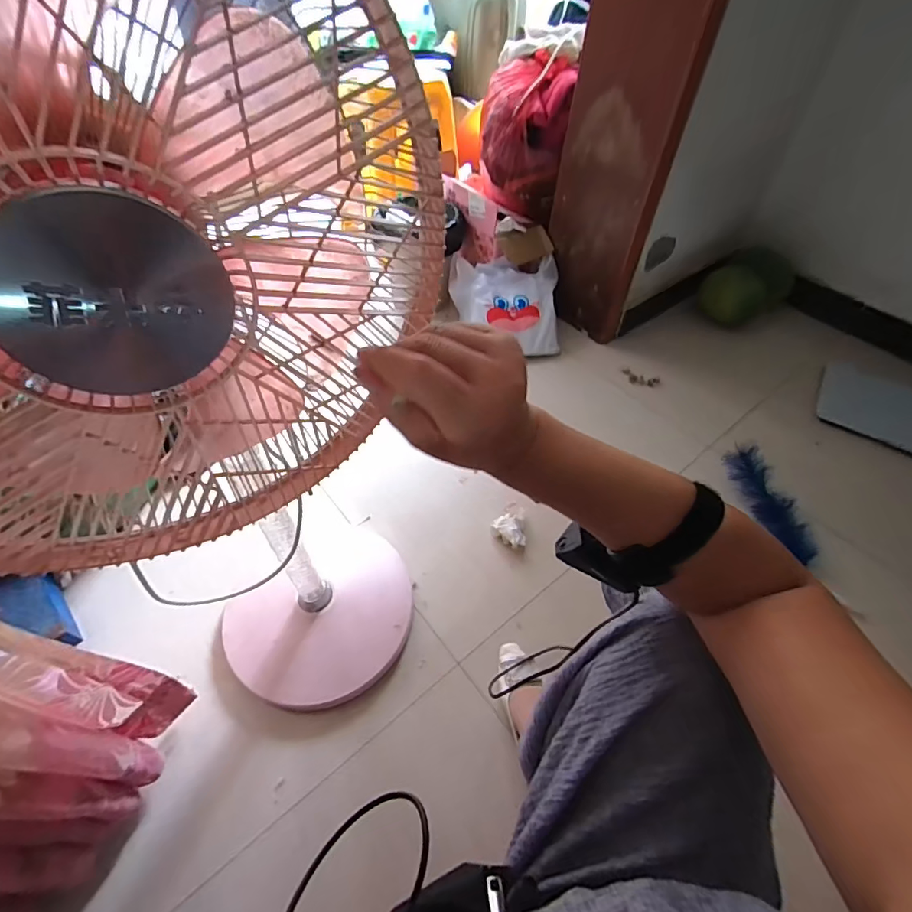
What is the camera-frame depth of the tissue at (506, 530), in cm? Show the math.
Edges: (511, 512), (511, 548)
Physical size parallel to the image plane ≈ 7.5 cm
Size in pixels = 548 - 512 = 36 px
Focal length ≈ 460 px
Depth = focal length · physical size / size in pixels = 460 · 7.5 / 36 = 95.8 cm
